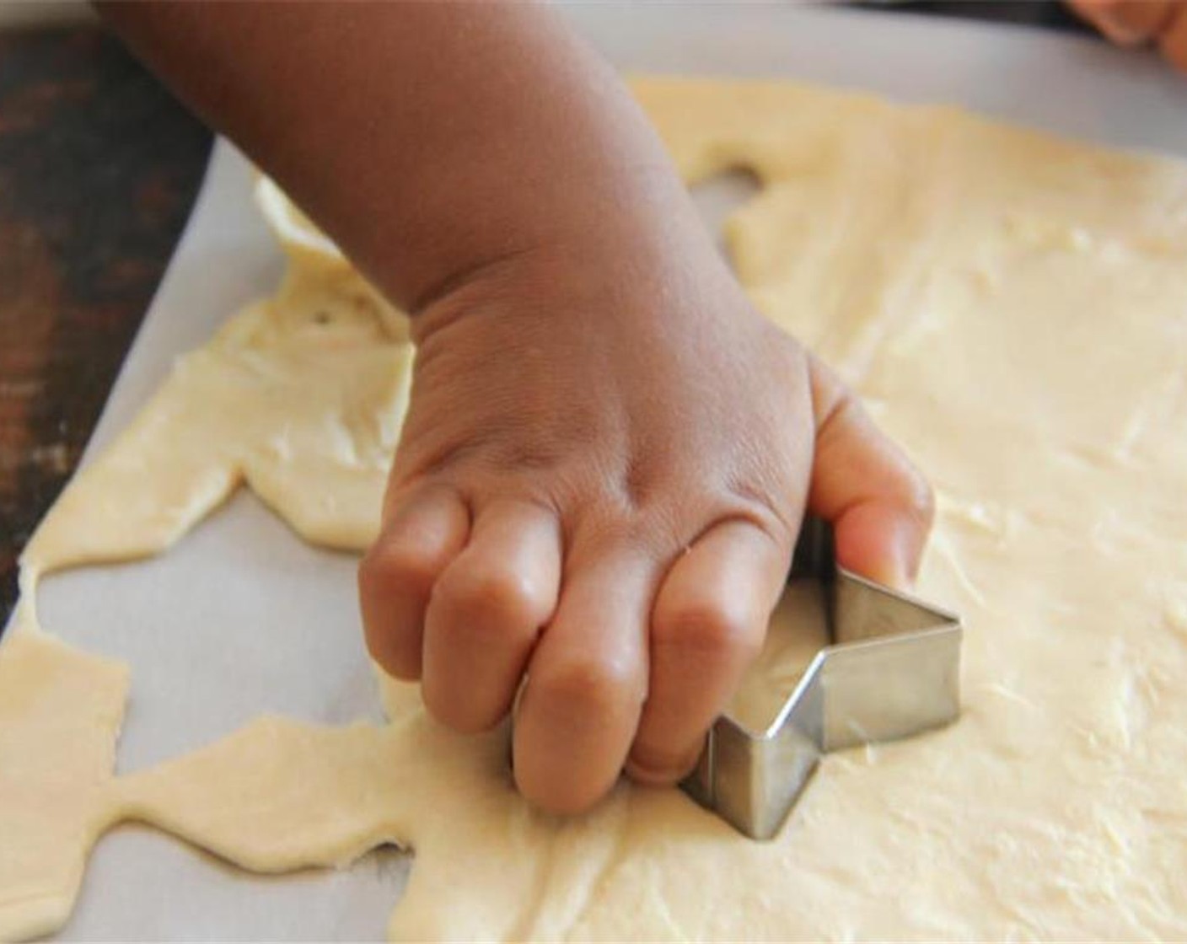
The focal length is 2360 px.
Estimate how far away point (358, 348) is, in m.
0.469
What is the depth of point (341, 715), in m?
0.394
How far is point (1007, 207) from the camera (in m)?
0.499
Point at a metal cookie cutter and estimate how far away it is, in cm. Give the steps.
Location: (834, 691)
Edge pixels: (719, 815), (916, 601)
Size in the image = √((916 - 719)² + (815 - 601)²) = 291 px
Actual size ≈ 4.6 cm
Depth = focal length · actual size / size in the image = 2360 · 4.6 / 291 = 37.3 cm
